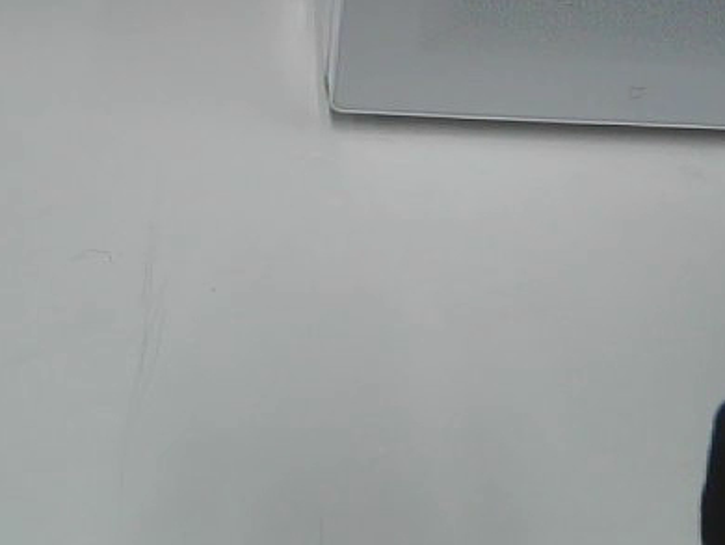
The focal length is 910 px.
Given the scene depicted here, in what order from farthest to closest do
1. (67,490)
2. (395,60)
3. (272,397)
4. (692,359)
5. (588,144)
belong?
(588,144) > (395,60) > (692,359) > (272,397) > (67,490)

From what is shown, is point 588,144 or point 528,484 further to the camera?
point 588,144

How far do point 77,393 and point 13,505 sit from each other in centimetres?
5.6

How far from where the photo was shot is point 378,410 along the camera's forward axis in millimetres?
428

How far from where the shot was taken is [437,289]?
1.562ft

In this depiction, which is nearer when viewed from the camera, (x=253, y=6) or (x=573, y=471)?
(x=573, y=471)

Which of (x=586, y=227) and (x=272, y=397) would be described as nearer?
(x=272, y=397)

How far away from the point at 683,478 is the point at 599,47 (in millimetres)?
237

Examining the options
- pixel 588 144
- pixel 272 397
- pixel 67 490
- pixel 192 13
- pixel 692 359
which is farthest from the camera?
pixel 192 13

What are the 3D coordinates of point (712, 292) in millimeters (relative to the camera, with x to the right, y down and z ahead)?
(185, 11, 492)

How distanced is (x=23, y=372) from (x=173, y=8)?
0.290 metres

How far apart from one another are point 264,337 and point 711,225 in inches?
10.30

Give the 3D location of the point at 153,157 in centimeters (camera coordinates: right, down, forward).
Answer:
(-11.9, -6.6, 51.8)

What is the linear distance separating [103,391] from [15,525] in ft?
0.226

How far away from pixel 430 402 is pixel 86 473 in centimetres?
15.7

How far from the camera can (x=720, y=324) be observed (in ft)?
1.571

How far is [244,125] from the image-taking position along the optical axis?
0.542 metres

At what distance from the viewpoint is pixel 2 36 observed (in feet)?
1.882

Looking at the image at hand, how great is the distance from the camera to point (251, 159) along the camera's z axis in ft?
1.720

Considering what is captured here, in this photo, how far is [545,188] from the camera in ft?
1.739

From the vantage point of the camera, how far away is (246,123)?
543 mm

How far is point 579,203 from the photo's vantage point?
525 mm

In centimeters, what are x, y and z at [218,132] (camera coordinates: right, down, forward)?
(-8.5, -8.2, 53.6)
